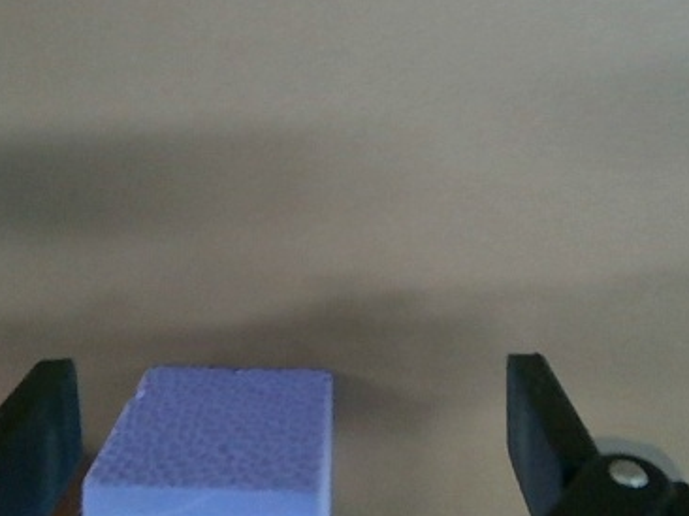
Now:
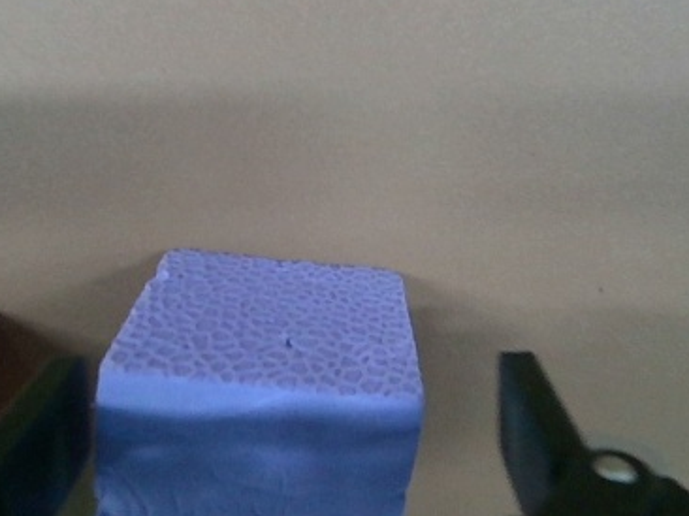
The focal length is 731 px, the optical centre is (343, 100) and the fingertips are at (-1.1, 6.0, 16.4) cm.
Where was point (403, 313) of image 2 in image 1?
[322, 412]
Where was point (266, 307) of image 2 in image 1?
[215, 416]
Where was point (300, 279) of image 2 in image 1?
[247, 386]
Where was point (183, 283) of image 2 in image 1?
[155, 399]
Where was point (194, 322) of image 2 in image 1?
[157, 436]
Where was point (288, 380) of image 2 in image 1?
[218, 481]
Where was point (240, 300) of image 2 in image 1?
[196, 411]
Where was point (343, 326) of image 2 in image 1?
[270, 429]
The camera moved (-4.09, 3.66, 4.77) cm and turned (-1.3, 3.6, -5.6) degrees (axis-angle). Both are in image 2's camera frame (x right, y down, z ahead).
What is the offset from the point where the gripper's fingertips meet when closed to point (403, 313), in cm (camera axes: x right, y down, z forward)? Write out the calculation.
Match in image 1: (322, 412)
Lens distortion: small
With the camera's turn undone = (322, 412) rotated by (1.3, -3.6, 5.6) degrees = (247, 388)
Disparity in x = 247 - 403 = -156 px
Pixels from centre = 247 - 343 = -96 px
Depth = (focal length · move right - pixels from centre · move ahead) / disparity = (731 · (-4.09) - (-96) · 4.77) / (-156) = (-2989.79 - (-457.92)) / (-156) = -2531.87 / (-156) = 16.2 cm
Right of the camera = (x - centre x) · depth / focal length = (403 - 343) · 16.2 / 731 = 1.3 cm
Down from the camera = (y - centre y) · depth / focal length = (313 - 100) · 16.2 / 731 = 4.7 cm
Offset = (right, down, depth) - fingertips = (1.3, 4.7, 16.2) - (-1.1, 6.0, 16.4) = (2.4, -1.3, -0.2) cm
If I closed now, would that point be between the fingertips? maybe
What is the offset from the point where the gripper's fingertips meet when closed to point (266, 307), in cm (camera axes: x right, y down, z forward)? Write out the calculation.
Match in image 1: (215, 416)
Lens distortion: small
With the camera's turn undone = (215, 416) rotated by (1.3, -3.6, 5.6) degrees = (139, 385)
Disparity in x = 139 - 266 = -127 px
Pixels from centre = 139 - 343 = -204 px
Depth = (focal length · move right - pixels from centre · move ahead) / disparity = (731 · (-4.09) - (-204) · 4.77) / (-127) = (-2989.79 - (-973.08)) / (-127) = -2016.71 / (-127) = 15.9 cm
Right of the camera = (x - centre x) · depth / focal length = (266 - 343) · 15.9 / 731 = -1.7 cm
Down from the camera = (y - centre y) · depth / focal length = (307 - 100) · 15.9 / 731 = 4.5 cm
Offset = (right, down, depth) - fingertips = (-1.7, 4.5, 15.9) - (-1.1, 6.0, 16.4) = (-0.6, -1.5, -0.5) cm
If I closed now, would that point be between the fingertips? maybe
